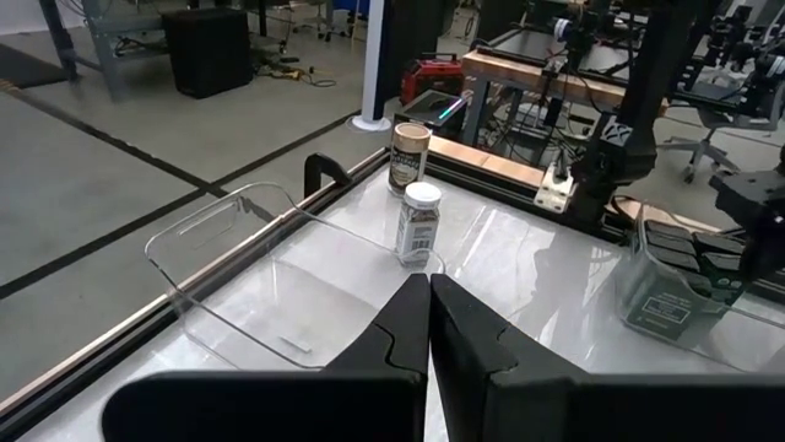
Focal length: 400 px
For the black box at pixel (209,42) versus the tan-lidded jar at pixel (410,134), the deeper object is the black box.
